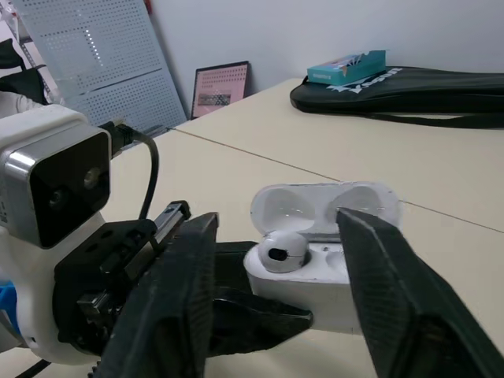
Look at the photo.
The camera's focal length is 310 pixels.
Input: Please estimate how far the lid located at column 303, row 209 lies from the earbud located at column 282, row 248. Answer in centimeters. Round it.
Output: 2 cm
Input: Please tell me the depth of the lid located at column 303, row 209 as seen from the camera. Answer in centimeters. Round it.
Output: 12 cm
